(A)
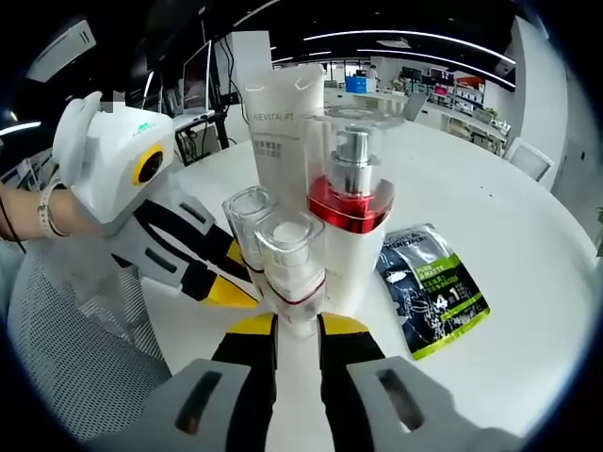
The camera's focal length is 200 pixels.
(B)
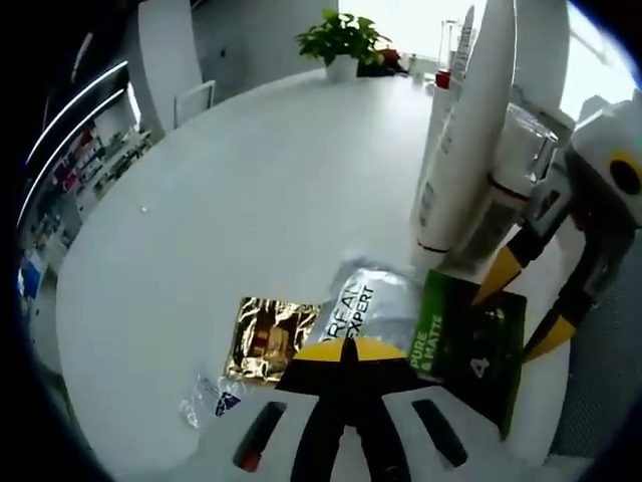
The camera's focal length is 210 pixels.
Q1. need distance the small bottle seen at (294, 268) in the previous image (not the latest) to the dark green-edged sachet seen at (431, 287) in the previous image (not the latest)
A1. I get 17.0 centimeters.

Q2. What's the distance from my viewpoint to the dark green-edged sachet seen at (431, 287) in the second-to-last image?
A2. The depth is 16.9 centimeters.

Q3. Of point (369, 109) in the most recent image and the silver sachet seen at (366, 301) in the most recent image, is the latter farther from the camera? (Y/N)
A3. N.

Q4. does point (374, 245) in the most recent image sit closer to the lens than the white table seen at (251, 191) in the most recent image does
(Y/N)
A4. Y.

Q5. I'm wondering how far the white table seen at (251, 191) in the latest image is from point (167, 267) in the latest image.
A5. I'd say 13.1 centimeters.

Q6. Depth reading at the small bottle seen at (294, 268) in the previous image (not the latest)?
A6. Close to 9.0 centimeters.

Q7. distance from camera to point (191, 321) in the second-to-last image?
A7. Close to 16.9 centimeters.

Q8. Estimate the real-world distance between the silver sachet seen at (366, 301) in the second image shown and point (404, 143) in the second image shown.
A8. My estimate is 24.7 centimeters.

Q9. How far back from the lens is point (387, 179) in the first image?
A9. Around 34.6 centimeters.

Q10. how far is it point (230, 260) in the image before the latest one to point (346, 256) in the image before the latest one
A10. Somewhere around 10.7 centimeters.

